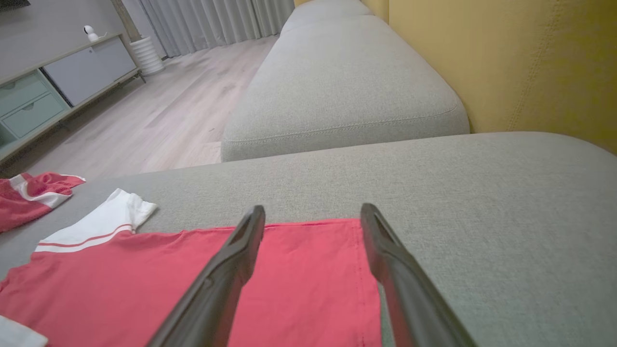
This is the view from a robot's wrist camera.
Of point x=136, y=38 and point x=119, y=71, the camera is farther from point x=136, y=38.
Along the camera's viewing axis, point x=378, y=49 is 0.71 m out.
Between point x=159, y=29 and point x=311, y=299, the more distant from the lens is point x=159, y=29.
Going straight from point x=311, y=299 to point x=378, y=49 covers 0.76 m.
